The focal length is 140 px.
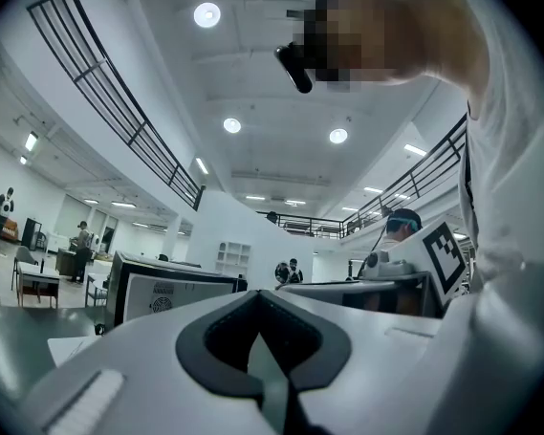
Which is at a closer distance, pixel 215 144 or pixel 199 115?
pixel 199 115

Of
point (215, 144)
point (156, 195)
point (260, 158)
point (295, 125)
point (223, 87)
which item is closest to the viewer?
point (156, 195)

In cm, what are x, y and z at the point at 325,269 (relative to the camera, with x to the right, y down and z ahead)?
(261.4, 247.4, 664.5)

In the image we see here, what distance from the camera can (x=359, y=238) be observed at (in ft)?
15.556

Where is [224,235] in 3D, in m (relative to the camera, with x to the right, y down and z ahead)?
(-1.487, 0.568, 4.336)

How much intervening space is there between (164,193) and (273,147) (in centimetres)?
429.9

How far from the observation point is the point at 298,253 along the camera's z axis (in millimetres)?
4455

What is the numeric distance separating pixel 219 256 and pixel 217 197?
83.74 inches

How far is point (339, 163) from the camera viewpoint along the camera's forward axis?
5830mm

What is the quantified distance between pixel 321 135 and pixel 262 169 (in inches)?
121.97

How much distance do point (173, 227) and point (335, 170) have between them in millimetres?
6671

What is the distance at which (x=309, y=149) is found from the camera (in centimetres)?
541.4

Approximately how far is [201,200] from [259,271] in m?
3.212

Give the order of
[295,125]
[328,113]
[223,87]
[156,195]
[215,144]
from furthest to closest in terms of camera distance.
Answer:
1. [215,144]
2. [295,125]
3. [328,113]
4. [223,87]
5. [156,195]

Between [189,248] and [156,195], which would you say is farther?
[189,248]

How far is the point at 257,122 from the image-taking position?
4.509 metres

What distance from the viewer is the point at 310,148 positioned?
536.6 centimetres

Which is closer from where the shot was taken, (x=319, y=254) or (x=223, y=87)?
(x=223, y=87)

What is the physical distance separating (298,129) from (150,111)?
444.1 centimetres

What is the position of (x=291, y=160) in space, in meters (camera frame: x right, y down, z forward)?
(0.848, -2.478, 6.056)

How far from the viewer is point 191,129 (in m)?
3.759

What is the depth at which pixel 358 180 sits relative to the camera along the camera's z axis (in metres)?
5.867

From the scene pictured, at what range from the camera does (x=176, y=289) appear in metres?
0.503
